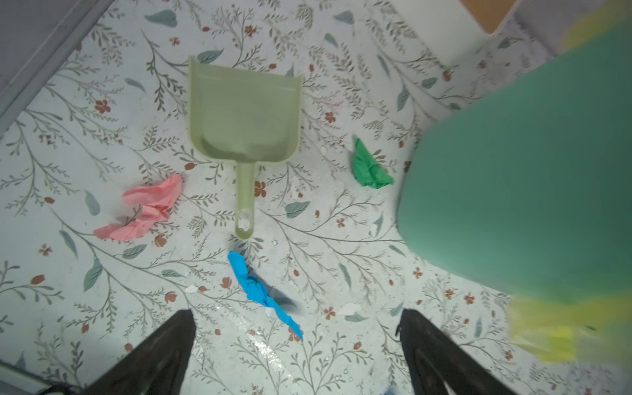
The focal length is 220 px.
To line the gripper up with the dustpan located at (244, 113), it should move six centimetres to the left and five centimetres up.
